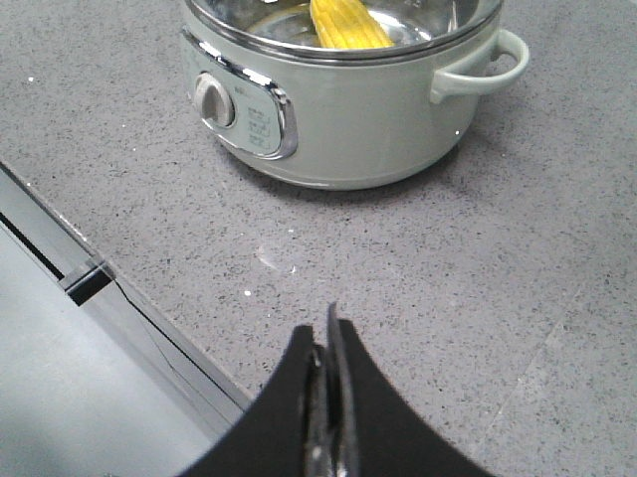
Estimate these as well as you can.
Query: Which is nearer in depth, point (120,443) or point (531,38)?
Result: Point (531,38).
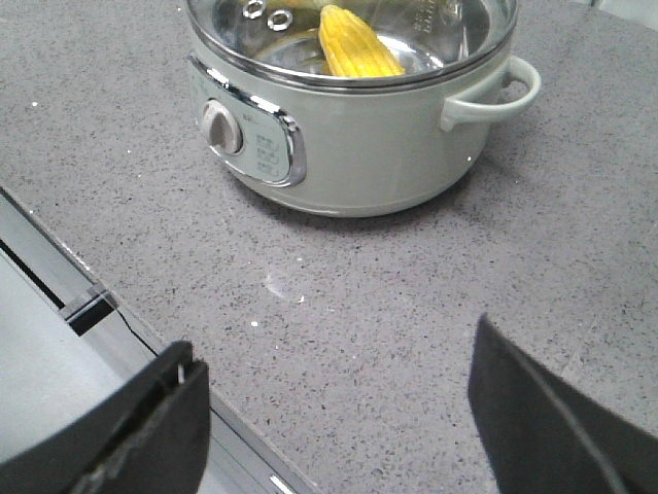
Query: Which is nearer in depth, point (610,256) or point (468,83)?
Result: Point (468,83).
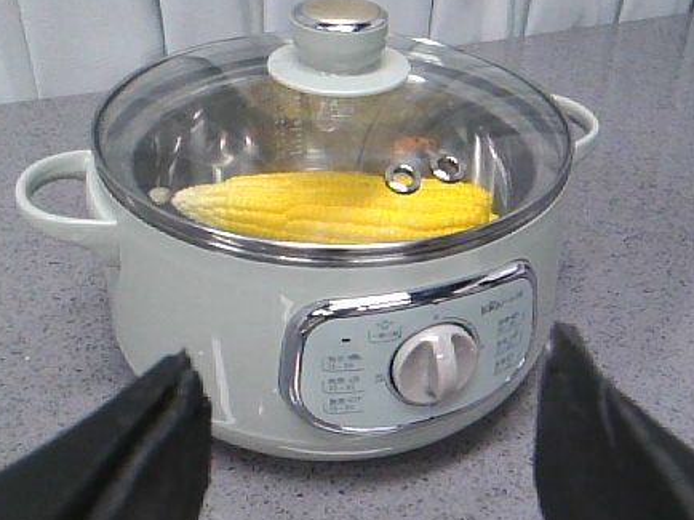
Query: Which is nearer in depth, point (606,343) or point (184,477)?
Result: Point (184,477).
